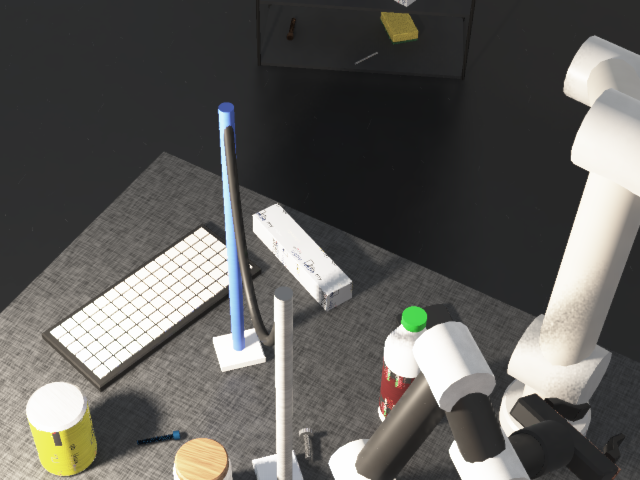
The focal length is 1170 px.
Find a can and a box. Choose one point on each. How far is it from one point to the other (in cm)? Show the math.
Can: pixel (62, 428), depth ≈ 141.2 cm
Box: pixel (302, 257), depth ≈ 169.9 cm
Difference across the image ≈ 35.1 cm
Depth difference = 169.9 - 141.2 = 28.7 cm
Distance = √(difference across the image² + depth difference²) = √(35.1² + 28.7²) = 45.3 cm
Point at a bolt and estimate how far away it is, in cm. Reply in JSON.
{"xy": [306, 437], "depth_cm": 152.1}
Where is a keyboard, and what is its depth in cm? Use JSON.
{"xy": [145, 308], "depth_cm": 165.6}
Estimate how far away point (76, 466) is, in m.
1.477
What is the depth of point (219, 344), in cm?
161.8
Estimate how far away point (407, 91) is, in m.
2.942
